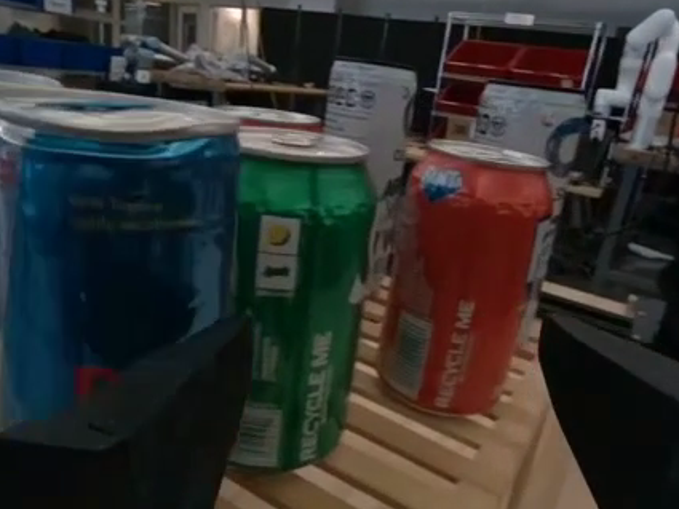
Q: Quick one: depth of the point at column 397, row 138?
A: Approximately 0.331m.
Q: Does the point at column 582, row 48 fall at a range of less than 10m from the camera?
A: yes
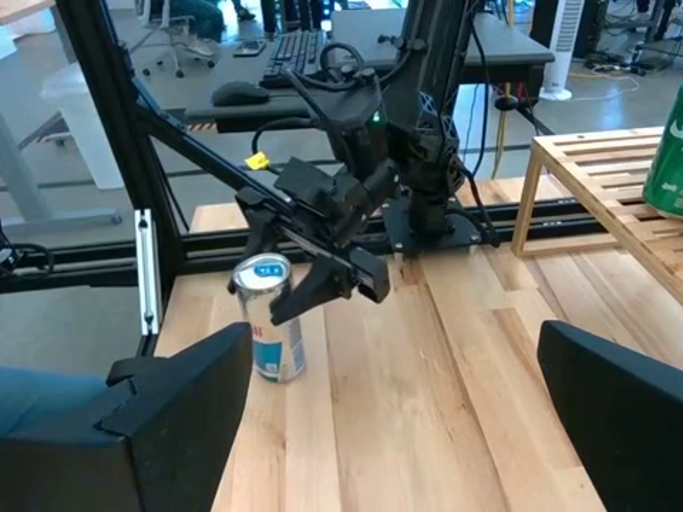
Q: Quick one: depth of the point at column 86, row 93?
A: Approximately 2.241m.
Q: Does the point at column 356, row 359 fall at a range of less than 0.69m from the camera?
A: yes
